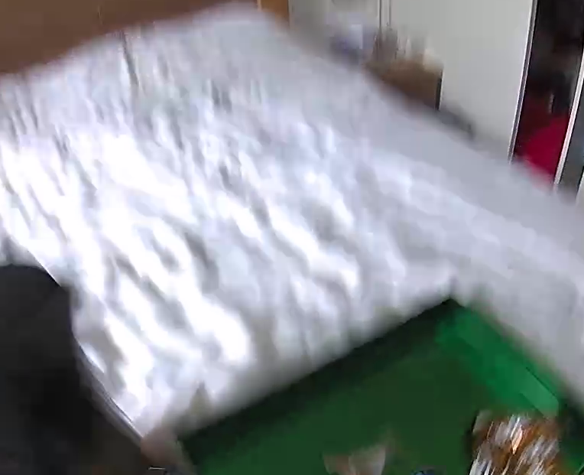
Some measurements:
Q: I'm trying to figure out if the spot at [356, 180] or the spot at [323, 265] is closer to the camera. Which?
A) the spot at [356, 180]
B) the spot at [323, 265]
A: B
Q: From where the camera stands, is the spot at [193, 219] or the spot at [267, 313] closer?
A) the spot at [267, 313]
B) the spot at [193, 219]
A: A
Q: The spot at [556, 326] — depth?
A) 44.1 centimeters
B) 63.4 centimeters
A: A
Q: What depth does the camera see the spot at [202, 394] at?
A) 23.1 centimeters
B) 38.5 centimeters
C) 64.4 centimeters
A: B
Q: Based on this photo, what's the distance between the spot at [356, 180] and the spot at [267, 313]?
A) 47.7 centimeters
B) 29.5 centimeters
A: B
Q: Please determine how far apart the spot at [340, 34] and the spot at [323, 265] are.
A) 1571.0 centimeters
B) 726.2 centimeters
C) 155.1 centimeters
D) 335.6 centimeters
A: C
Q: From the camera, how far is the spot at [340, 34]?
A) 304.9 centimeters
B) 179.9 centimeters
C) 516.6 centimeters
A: B
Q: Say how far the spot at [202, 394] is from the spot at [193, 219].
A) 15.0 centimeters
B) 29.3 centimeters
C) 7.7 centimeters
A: B
